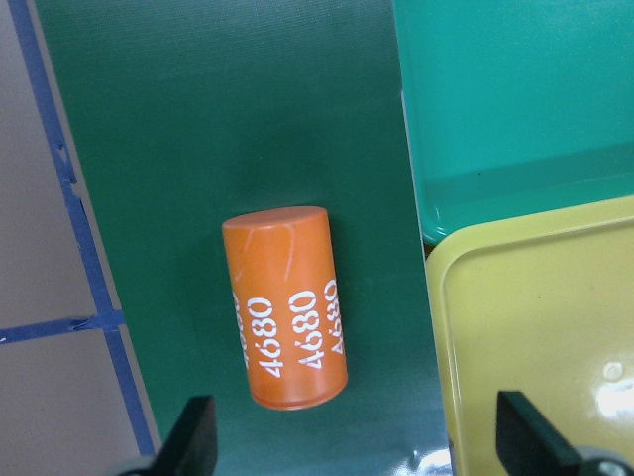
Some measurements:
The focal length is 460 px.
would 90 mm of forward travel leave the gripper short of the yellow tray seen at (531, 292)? Yes
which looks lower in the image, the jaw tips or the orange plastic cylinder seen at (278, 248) The jaw tips
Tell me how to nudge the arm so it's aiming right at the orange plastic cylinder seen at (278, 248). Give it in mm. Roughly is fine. Left 27 mm; up 51 mm
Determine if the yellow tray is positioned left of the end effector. No
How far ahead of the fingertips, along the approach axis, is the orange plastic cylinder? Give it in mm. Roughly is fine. 24 mm
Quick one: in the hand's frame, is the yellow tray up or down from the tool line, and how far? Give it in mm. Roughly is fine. Up 5 mm
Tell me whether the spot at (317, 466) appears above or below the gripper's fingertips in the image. Below
